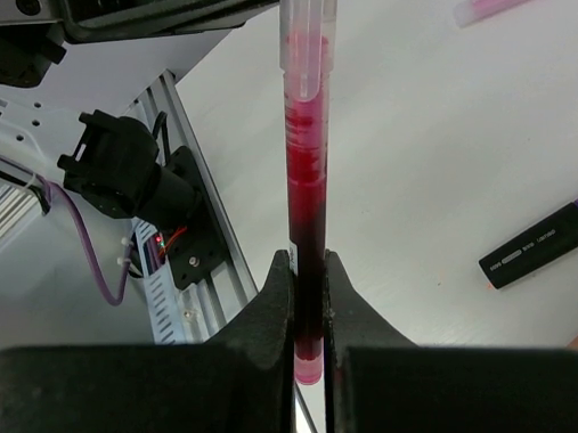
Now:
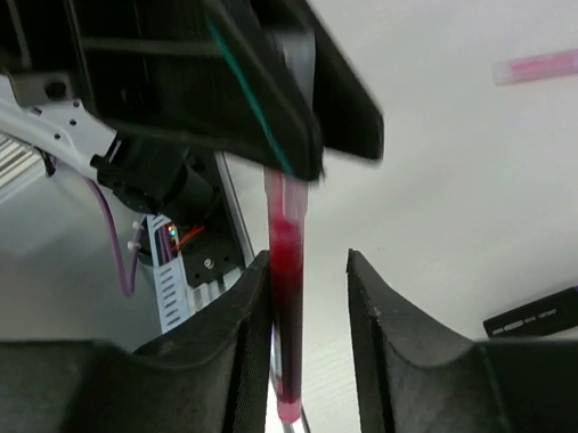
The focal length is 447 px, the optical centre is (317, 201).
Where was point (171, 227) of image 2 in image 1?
[159, 237]
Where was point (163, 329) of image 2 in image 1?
[156, 338]
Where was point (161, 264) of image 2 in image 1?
[150, 274]
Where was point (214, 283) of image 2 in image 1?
[203, 281]
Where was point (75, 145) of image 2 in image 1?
[40, 146]
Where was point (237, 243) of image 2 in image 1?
[221, 237]
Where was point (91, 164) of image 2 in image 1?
[58, 165]
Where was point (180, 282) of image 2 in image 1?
[169, 286]
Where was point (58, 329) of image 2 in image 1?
hidden
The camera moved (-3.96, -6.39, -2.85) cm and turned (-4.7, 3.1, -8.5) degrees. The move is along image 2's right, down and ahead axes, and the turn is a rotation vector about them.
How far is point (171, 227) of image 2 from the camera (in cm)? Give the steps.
Match in image 1: (159, 237)
Lens distortion: small
With the camera's turn undone = (159, 237) rotated by (4.7, -3.1, 8.5) degrees = (131, 175)
Disparity in y = 175 − 227 = -52 px
Pixels from centre = 175 − 201 = -26 px
Depth = (focal length × move down − pixels from centre × move ahead) ÷ disparity = (447 × (-6.39) − (-26) × (-2.85)) ÷ (-52) = (-2856.33 − 74.1) ÷ (-52) = -2930.43 ÷ (-52) = 56.4 cm
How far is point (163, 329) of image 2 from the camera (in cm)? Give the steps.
Match in image 1: (156, 338)
Lens distortion: small
With the camera's turn undone = (156, 338) rotated by (4.7, -3.1, 8.5) degrees = (116, 275)
Disparity in y = 275 − 329 = -54 px
Pixels from centre = 275 − 201 = 74 px
Depth = (focal length × move down − pixels from centre × move ahead) ÷ disparity = (447 × (-6.39) − 74 × (-2.85)) ÷ (-54) = (-2856.33 − (-210.9)) ÷ (-54) = -2645.43 ÷ (-54) = 49.0 cm
